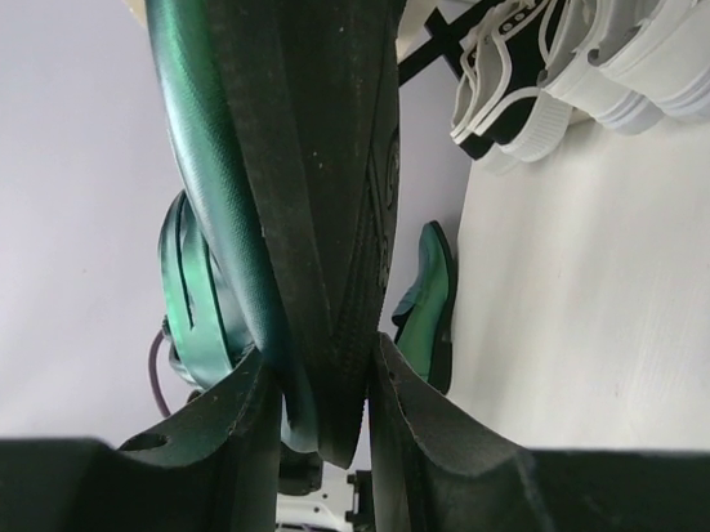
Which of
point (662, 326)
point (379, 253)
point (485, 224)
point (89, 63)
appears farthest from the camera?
point (89, 63)

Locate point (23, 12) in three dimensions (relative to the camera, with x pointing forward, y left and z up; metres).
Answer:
(0.813, 0.546, 0.419)

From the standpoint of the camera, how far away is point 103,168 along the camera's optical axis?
2.827ft

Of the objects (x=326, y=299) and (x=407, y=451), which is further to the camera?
(x=326, y=299)

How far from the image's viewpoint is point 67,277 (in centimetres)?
88.5

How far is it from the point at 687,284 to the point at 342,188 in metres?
0.35

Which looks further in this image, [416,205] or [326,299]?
[416,205]

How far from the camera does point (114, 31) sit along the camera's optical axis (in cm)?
82.8

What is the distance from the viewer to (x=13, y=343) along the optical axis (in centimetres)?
89.6

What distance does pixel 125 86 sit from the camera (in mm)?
844

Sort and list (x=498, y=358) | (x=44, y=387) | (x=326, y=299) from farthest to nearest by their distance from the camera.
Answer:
(x=44, y=387) → (x=498, y=358) → (x=326, y=299)

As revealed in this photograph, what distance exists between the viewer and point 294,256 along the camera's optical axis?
0.10 meters

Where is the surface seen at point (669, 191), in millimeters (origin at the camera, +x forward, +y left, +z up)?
(390, -241, 57)

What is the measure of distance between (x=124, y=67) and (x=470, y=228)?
63.7cm

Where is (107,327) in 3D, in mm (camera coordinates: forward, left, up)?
(906, 452, -113)

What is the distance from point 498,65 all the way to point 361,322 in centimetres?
48.2

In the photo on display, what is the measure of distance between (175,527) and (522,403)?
56.7 cm

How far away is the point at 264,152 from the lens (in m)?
0.09

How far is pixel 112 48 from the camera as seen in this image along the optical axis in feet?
2.73

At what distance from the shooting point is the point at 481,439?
0.07 meters

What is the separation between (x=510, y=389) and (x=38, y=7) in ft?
3.06

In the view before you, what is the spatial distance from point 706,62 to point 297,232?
0.984ft
